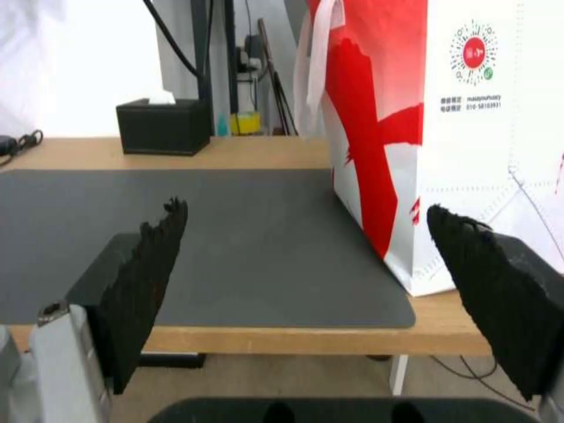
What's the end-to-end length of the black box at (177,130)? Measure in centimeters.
I'd say 23.7 cm.
